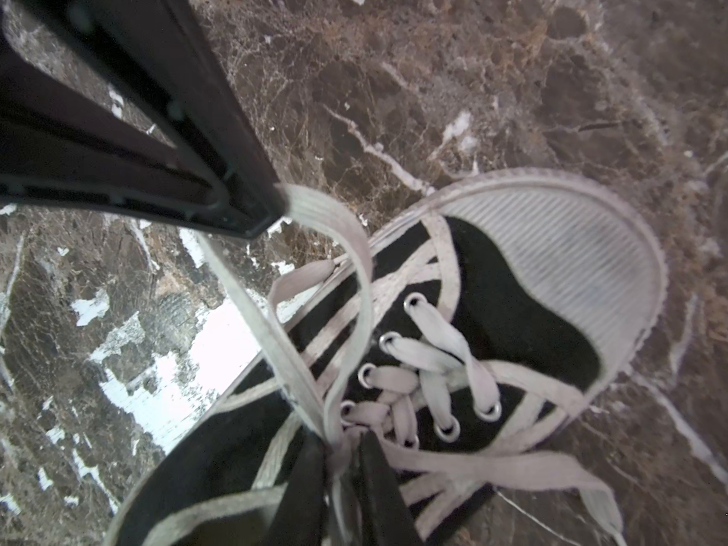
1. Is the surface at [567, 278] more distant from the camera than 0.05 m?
Yes.
